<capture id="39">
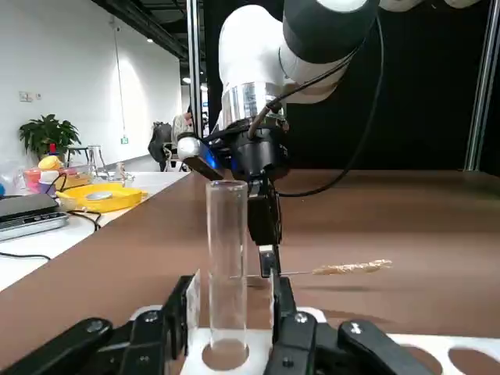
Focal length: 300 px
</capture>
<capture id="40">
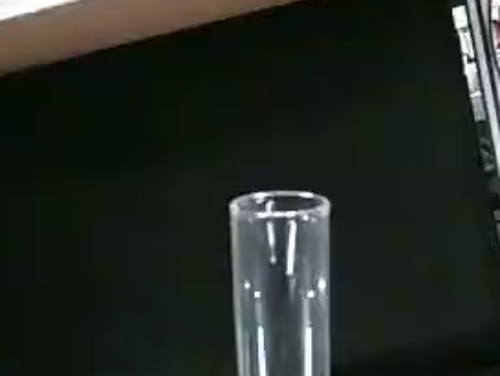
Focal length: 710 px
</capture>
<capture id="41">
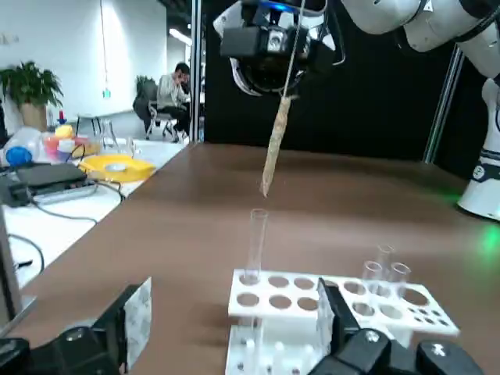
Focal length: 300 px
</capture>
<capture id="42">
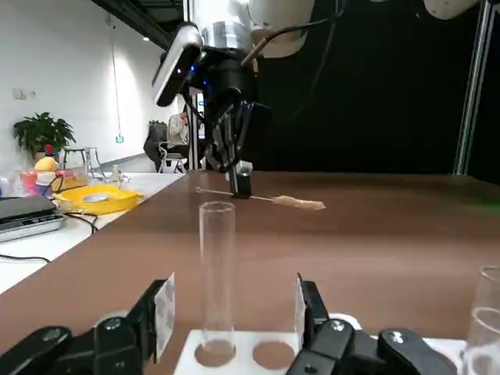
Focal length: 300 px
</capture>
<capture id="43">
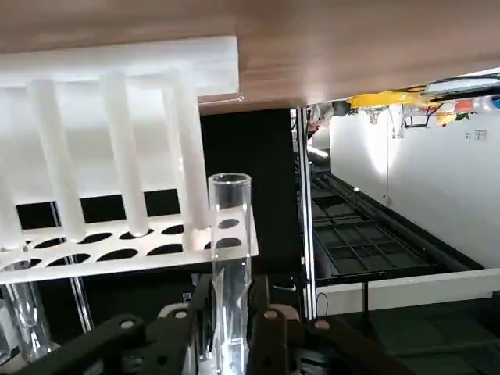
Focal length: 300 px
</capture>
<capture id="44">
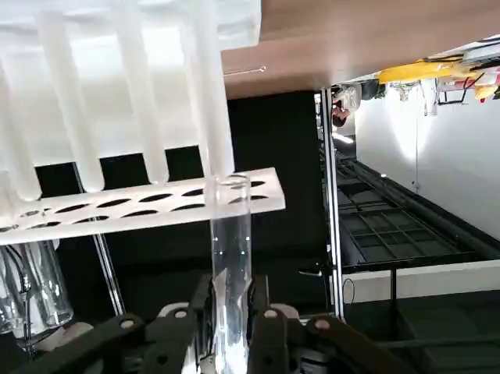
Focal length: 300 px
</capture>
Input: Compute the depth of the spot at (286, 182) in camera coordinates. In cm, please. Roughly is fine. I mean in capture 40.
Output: Somewhere near 142 centimetres.
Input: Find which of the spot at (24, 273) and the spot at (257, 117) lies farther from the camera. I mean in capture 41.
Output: I'd go with the spot at (257, 117).
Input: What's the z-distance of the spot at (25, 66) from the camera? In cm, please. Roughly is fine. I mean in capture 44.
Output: 15 centimetres or so.
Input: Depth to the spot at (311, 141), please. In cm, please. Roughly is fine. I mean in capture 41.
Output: 149 centimetres from the camera.
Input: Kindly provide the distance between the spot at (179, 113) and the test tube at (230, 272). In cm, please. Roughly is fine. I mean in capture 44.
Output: They're about 9 centimetres apart.
